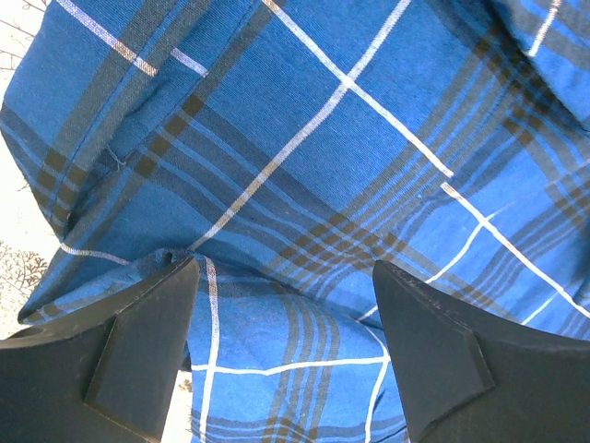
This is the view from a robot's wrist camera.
**For this image, determine the depth of the spot at pixel (447,389).**
8.2 cm.

**What's the z-distance of the spot at pixel (350,169) from the camera?**
15.4 cm.

**How big is the depth gap between the spot at pixel (477,207) and the spot at pixel (23,159)?**
6.3 cm.

**camera to the spot at pixel (324,23) distance pls**
13.2 cm.

**Distance from camera to the spot at pixel (176,327): does it exceed 20 cm? Reply YES or NO.**
NO.

**camera to the spot at pixel (511,297) distance pls**
26.7 cm.

**Work out how far the spot at pixel (23,159) is from the spot at pixel (350,169).**
12.4 cm.

